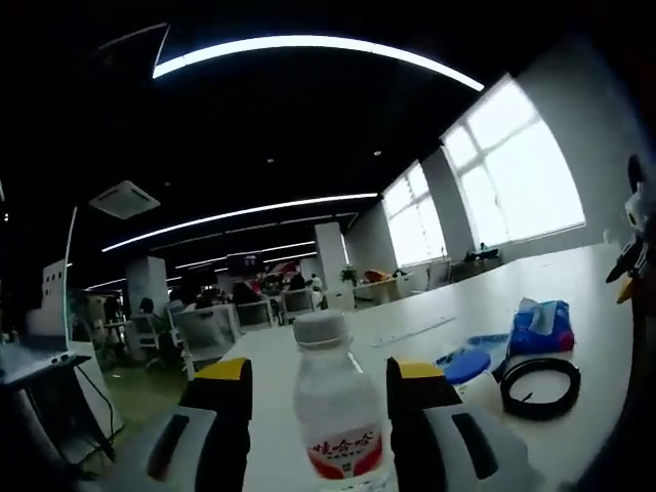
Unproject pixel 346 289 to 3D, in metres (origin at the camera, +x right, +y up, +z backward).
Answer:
(0.369, -0.505, -3.624)

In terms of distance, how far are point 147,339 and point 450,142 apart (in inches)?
223.57

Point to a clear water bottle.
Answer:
[333,415]

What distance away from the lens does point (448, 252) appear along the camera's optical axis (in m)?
3.176

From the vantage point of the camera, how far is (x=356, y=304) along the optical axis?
3.573 metres

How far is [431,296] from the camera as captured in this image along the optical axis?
1057mm

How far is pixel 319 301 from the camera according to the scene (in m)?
3.297

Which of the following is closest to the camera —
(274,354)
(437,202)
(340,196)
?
(274,354)

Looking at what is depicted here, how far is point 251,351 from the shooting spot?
0.684m

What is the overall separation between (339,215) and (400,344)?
5.452m

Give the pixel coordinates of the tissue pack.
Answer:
[541,328]

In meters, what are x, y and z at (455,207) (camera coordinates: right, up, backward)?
(1.997, 0.795, -2.819)

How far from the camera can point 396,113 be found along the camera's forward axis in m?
2.455

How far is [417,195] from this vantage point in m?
3.892

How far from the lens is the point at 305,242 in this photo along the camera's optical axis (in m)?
5.606

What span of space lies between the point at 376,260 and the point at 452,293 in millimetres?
4598

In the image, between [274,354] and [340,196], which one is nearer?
[274,354]

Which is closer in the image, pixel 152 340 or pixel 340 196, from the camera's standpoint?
pixel 152 340

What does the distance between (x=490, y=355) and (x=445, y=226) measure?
342.8 centimetres
